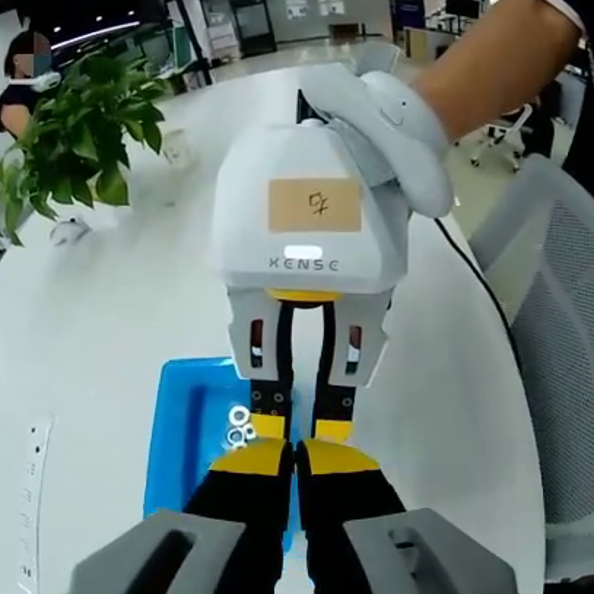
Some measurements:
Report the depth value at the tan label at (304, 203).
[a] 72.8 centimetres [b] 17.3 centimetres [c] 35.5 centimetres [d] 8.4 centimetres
d
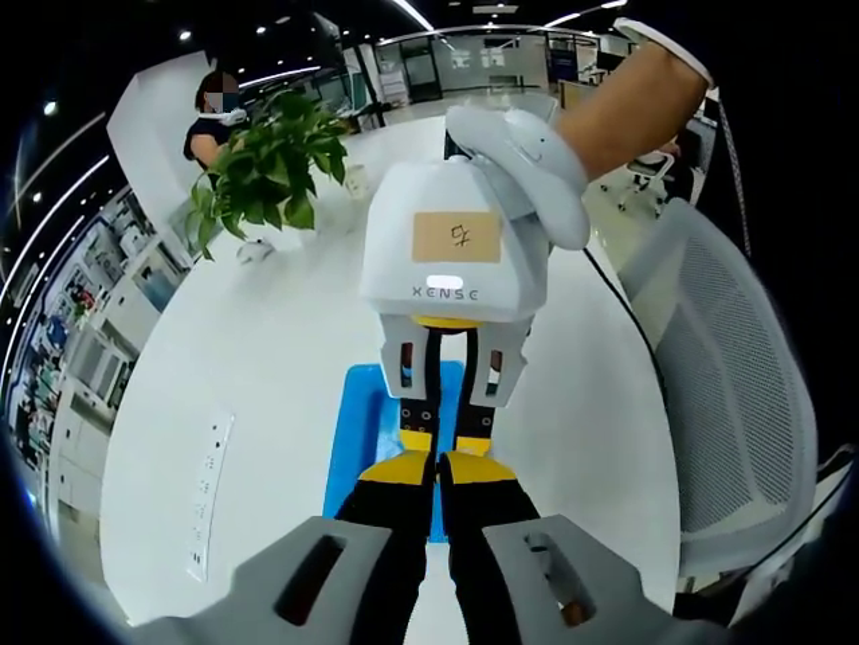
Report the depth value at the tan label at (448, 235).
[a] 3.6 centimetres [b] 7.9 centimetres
b
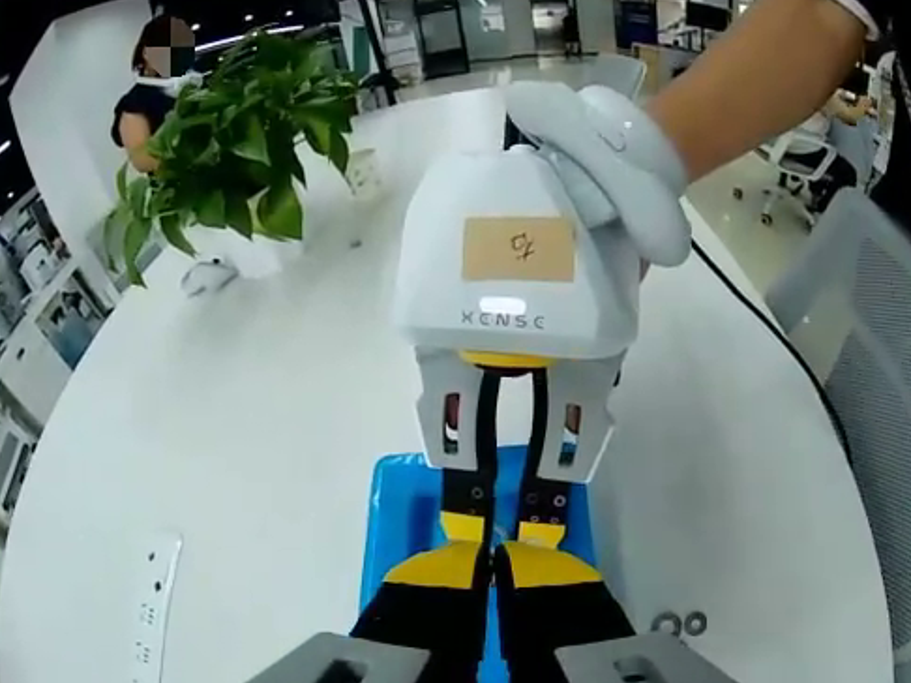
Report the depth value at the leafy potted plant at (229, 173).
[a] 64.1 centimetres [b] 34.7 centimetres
b
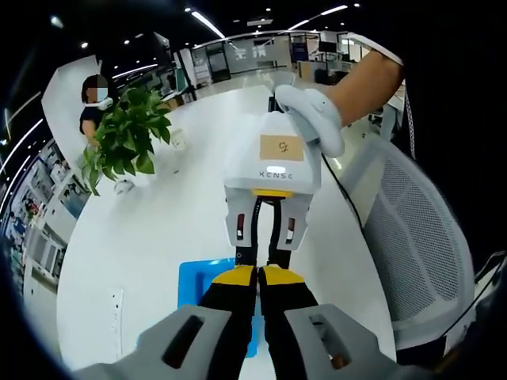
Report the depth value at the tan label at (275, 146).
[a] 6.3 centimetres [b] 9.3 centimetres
b
